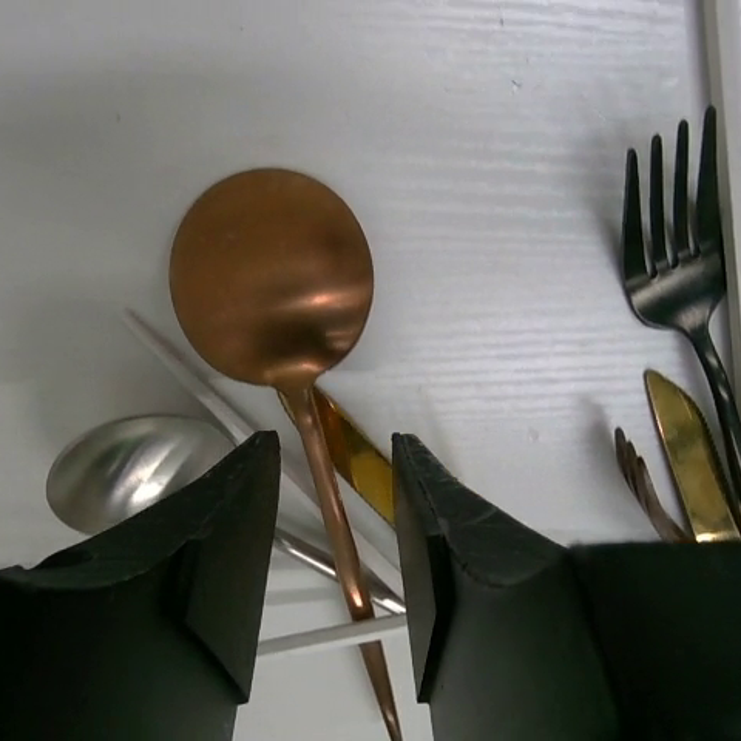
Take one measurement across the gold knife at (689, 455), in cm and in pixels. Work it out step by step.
True span: about 1.4 cm
Edge pixels: (669, 463), (714, 447)
Span in pixels = sqrt((714 - 669)^2 + (463 - 447)^2) = 48 px
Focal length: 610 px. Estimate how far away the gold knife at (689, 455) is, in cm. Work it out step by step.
Distance from the camera = focal length * true span / span in pixels = 610 * 1.4 / 48 = 17.8 cm
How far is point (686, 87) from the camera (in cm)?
14.2
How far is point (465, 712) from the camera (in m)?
0.069
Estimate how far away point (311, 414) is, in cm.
16.1
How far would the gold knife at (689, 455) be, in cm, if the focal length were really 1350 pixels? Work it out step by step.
Distance from the camera = focal length * true span / span in pixels = 1350 * 1.4 / 48 = 39.4 cm
